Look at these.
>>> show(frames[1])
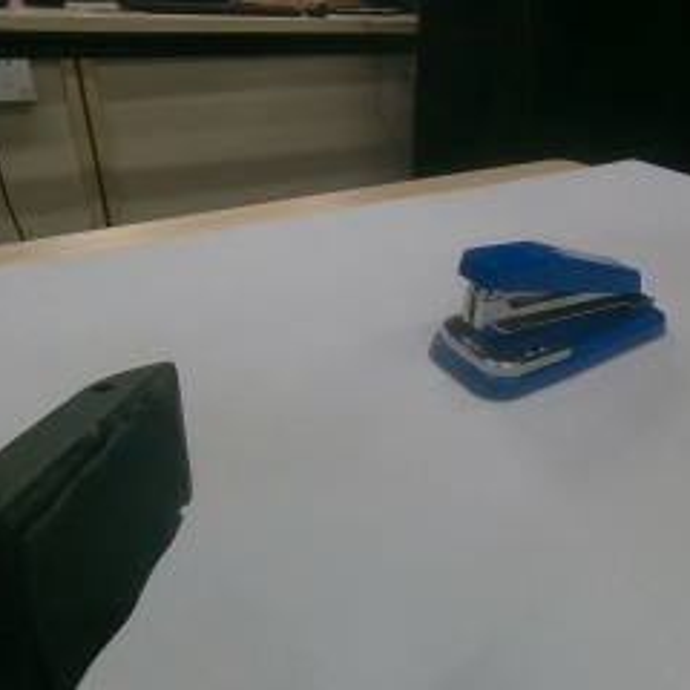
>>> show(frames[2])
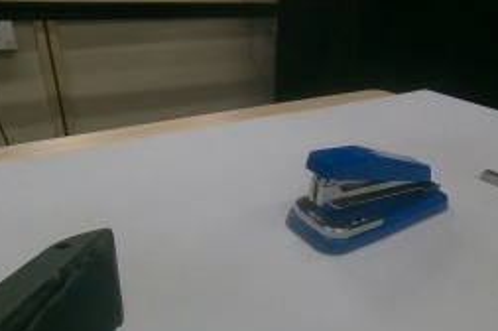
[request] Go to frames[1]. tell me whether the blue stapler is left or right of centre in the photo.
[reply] right
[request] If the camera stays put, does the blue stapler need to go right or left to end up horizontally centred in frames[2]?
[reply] left
